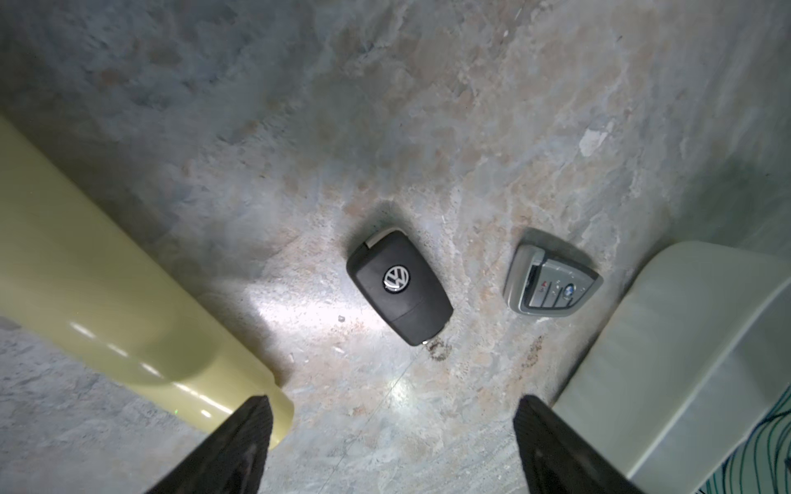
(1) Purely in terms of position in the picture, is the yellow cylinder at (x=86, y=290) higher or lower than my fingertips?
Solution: higher
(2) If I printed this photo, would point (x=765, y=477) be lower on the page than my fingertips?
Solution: yes
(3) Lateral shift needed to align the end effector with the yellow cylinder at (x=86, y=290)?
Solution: 88 millimetres to the left
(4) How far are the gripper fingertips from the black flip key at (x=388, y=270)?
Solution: roughly 52 millimetres
